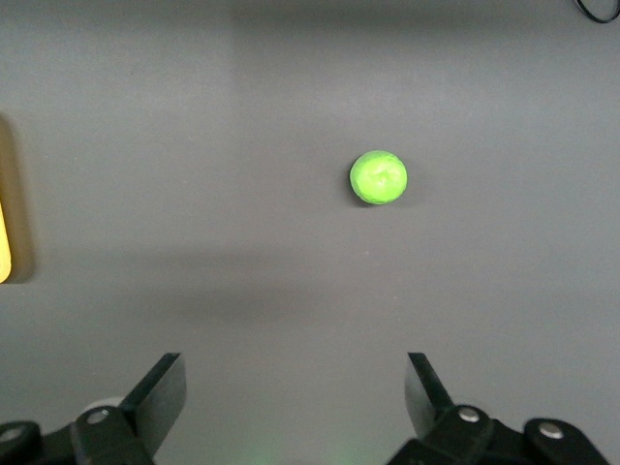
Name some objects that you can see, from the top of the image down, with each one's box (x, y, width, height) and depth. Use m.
1. green ball: [350, 150, 58, 54]; 0.480 m
2. yellow object: [0, 204, 11, 79]; 0.550 m

